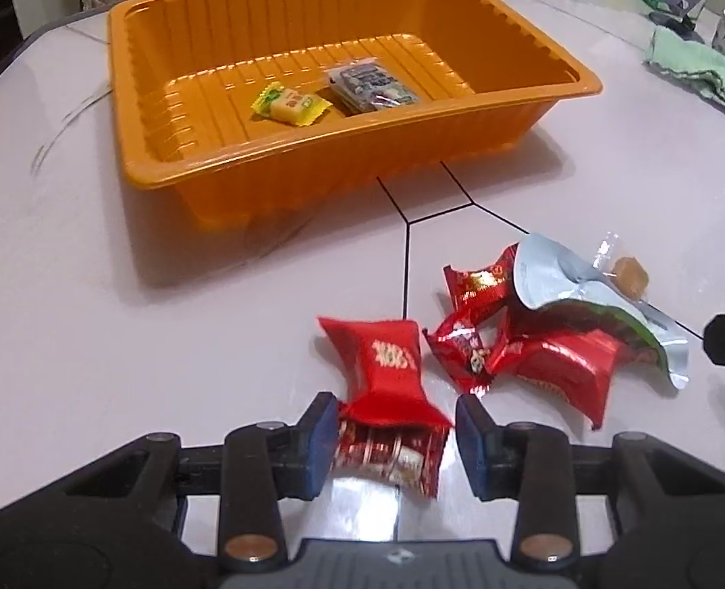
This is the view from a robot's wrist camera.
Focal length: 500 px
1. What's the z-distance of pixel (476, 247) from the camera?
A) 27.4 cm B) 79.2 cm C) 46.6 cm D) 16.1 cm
A) 27.4 cm
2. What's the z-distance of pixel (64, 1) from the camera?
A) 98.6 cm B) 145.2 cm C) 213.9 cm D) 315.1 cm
A) 98.6 cm
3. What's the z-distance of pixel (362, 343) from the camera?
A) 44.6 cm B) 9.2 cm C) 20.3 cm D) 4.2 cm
C) 20.3 cm
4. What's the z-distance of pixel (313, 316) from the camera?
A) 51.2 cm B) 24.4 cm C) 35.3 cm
B) 24.4 cm
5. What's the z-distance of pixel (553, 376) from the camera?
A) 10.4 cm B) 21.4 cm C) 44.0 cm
B) 21.4 cm
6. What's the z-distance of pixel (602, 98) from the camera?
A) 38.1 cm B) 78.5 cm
A) 38.1 cm
